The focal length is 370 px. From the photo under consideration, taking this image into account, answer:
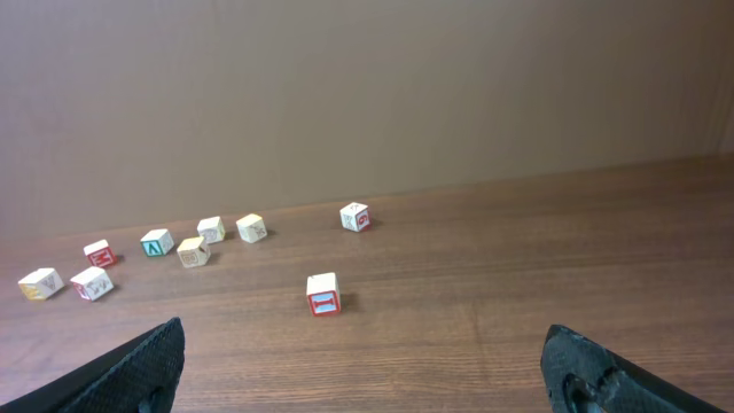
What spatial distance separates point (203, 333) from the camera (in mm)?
387

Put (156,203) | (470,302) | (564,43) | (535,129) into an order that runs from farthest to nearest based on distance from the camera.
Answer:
1. (156,203)
2. (535,129)
3. (564,43)
4. (470,302)

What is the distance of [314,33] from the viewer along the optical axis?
21.04 inches

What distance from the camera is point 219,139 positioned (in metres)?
0.607

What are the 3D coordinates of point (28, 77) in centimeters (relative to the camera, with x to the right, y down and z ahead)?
(-52.0, -19.8, 57.1)

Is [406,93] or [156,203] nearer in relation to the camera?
[406,93]

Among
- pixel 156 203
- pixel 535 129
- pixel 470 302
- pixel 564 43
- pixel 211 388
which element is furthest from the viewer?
pixel 156 203

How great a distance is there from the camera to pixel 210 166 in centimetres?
62.9

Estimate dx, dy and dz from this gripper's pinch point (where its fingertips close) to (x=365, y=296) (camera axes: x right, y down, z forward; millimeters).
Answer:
(2, 64, 308)

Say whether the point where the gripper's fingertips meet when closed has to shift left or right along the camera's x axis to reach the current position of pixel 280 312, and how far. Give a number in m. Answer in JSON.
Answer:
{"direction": "left", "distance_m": 0.089}

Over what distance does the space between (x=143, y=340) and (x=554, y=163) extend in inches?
25.60

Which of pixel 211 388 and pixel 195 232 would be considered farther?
pixel 195 232

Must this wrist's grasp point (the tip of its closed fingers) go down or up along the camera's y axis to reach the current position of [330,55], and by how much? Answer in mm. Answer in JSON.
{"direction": "up", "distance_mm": 255}

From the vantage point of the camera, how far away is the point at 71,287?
511mm

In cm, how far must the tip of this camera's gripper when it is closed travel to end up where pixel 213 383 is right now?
29.3

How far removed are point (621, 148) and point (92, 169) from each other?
0.886 metres

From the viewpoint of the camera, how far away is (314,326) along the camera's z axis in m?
0.372

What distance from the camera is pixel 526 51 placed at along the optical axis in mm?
539

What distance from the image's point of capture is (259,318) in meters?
0.395

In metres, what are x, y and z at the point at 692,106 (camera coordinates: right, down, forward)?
(0.505, -0.152, 0.566)

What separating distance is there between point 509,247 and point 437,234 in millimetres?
93

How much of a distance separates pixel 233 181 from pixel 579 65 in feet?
1.892

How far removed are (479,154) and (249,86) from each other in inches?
14.96

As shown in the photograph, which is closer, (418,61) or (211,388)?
(211,388)

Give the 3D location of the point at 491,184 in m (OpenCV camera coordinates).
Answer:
(0.209, -0.035, 0.609)

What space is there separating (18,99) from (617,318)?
0.858 metres

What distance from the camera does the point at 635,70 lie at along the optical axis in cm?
54.8
